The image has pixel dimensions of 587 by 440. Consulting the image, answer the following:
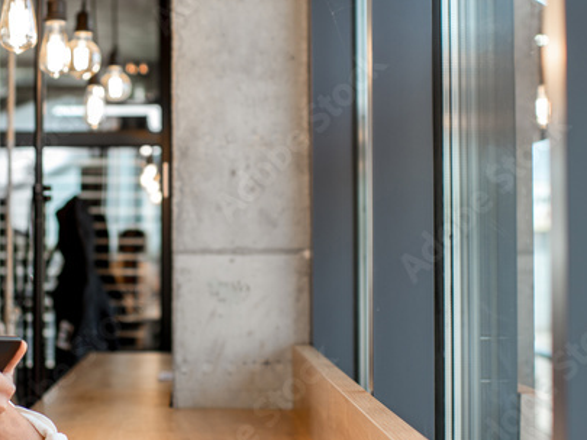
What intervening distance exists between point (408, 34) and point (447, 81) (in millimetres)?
140

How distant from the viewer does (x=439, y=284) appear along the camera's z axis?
2402 millimetres

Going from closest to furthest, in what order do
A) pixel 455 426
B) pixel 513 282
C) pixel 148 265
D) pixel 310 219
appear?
pixel 513 282 → pixel 455 426 → pixel 310 219 → pixel 148 265

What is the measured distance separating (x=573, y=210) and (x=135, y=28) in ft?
25.0

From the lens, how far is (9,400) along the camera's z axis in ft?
5.17

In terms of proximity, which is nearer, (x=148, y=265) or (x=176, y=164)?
(x=176, y=164)

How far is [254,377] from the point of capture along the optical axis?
10.2ft

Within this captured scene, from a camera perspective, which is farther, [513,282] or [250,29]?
[250,29]

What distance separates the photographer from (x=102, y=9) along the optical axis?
321 inches

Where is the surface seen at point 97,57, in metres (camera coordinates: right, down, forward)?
(-0.75, -0.63, 3.99)

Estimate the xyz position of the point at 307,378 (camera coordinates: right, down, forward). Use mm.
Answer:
(31, 394, 2677)

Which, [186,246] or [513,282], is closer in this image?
[513,282]

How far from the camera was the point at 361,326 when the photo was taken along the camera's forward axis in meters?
3.04

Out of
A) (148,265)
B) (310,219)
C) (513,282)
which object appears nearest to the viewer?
(513,282)

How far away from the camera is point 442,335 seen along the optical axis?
2.37 m

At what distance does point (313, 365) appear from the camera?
260 cm

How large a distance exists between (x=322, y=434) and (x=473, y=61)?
85 centimetres

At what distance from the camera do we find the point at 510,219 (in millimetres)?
1938

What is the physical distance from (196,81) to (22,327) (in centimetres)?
373

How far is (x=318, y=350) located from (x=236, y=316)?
10.6 inches

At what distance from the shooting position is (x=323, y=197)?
3.03m

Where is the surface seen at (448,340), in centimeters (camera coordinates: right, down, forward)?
(33, 26, 236)

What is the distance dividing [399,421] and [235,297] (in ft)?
4.62
